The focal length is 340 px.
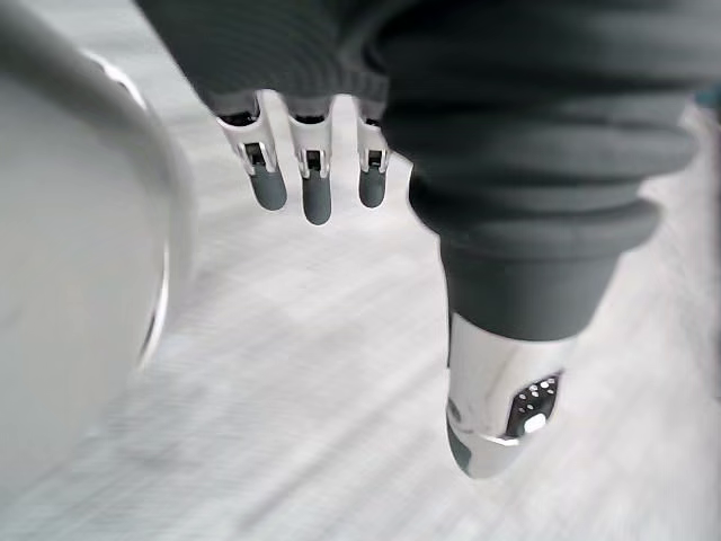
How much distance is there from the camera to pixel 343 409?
2.077 feet

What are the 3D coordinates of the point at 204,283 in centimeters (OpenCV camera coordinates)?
(-24.6, 0.7, 51.1)

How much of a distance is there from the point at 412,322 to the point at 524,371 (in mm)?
662

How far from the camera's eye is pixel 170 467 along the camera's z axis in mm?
481

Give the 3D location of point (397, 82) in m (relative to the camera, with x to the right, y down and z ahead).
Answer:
(0.004, -0.030, 0.053)

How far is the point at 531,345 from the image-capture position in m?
0.069

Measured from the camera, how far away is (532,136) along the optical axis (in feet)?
0.159

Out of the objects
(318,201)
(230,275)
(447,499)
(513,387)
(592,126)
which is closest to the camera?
(592,126)

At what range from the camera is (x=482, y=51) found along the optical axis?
4.5cm

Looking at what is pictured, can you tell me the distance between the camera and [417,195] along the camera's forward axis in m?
0.063

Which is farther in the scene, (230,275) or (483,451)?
(230,275)

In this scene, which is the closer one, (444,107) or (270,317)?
(444,107)

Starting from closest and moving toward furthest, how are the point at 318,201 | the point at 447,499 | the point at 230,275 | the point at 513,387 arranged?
the point at 513,387
the point at 318,201
the point at 230,275
the point at 447,499

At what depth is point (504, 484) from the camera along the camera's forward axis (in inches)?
35.85

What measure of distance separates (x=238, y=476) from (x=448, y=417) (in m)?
0.555

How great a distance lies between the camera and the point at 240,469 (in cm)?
53.3

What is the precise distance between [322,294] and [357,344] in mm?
121

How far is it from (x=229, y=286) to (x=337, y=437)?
0.337m

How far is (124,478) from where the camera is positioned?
0.452 metres

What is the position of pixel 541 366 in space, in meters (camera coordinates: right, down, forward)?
(0.037, 0.019, 0.073)

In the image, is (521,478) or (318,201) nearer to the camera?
(318,201)

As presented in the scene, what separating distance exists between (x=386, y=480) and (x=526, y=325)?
2.436ft

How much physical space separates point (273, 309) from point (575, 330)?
53.9cm
